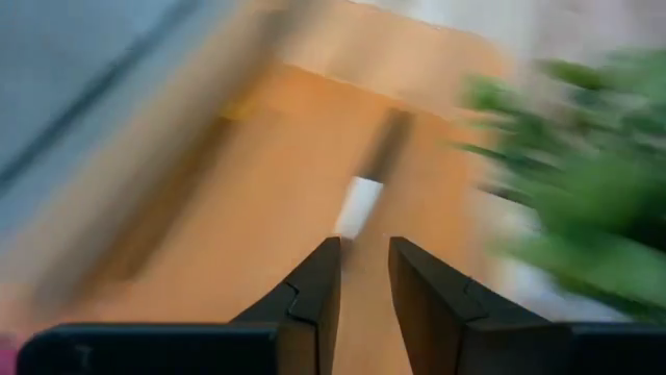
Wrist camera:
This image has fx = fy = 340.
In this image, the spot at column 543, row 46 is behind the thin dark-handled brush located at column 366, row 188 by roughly 8 centimeters.
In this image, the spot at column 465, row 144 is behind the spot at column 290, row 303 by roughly 19 centimeters.
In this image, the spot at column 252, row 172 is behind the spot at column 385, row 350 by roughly 6 centimeters.
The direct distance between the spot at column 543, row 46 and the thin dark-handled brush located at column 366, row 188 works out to 23 centimeters.
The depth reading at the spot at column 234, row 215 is 22 centimeters.
